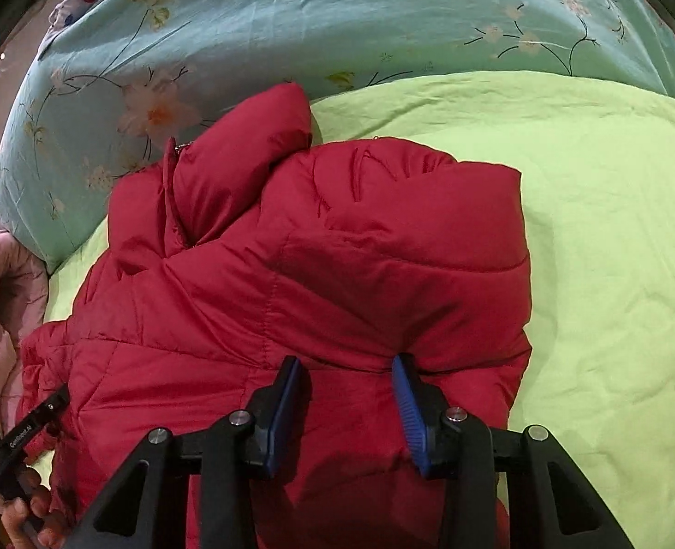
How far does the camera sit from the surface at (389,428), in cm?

9 cm.

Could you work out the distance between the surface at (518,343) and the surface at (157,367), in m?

0.16 m.

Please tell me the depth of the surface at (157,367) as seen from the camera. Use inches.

5 in.

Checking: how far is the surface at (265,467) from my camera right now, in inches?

2 in.

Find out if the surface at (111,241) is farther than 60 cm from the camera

No.

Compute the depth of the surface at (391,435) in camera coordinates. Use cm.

9 cm.

